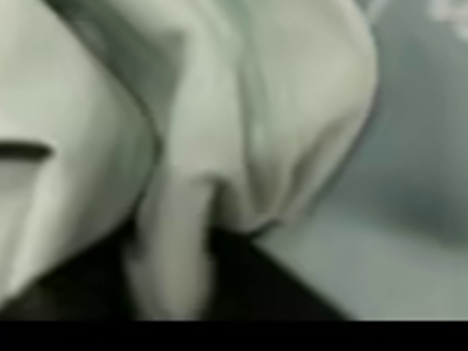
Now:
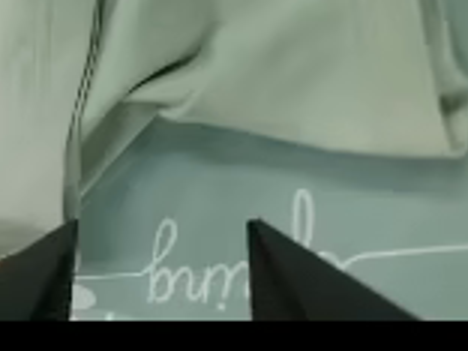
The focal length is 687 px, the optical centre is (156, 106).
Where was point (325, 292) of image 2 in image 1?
on the gripper
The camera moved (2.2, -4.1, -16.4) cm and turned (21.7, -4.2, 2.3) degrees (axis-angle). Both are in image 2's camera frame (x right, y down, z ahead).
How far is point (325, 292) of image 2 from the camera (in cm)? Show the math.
In image 1: it moves with the camera, so can't triangulate
Depth ~ 14.4 cm
